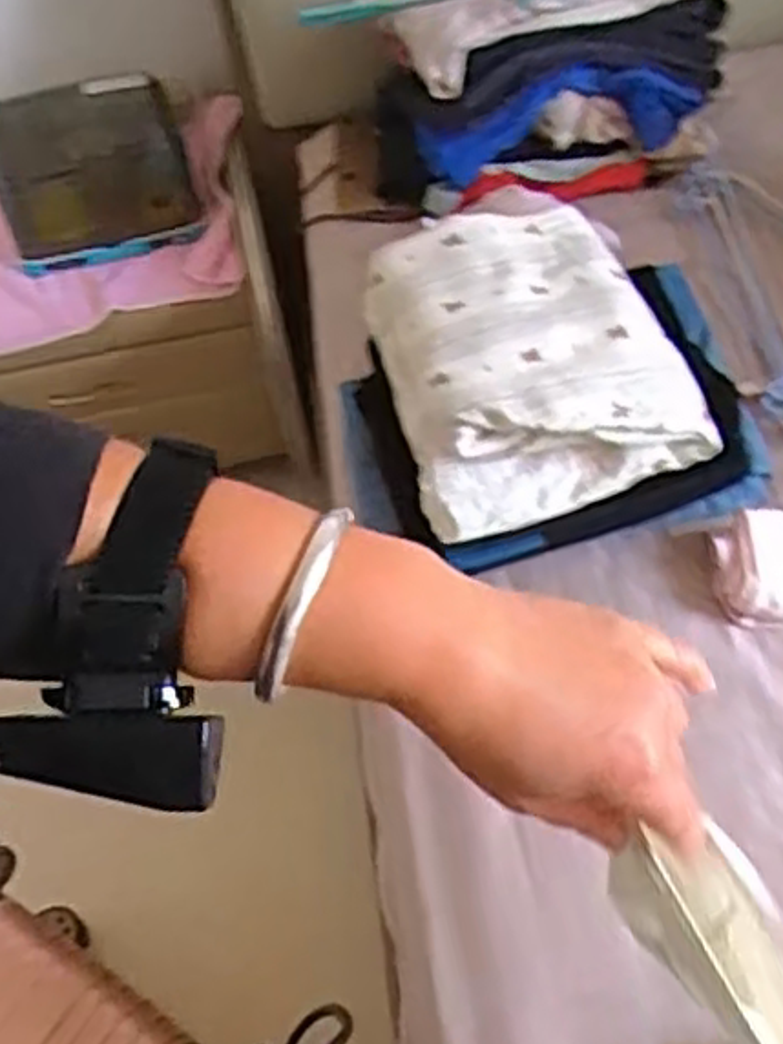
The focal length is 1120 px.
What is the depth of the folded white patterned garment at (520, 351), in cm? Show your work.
Endpoints: (468, 211), (580, 509)
True size ≈ 25.7 cm
Size in pixels = √((580 - 468)² + (509 - 211)²) = 318 px
Depth = focal length · true size / size in pixels = 1120 · 25.7 / 318 = 90.5 cm
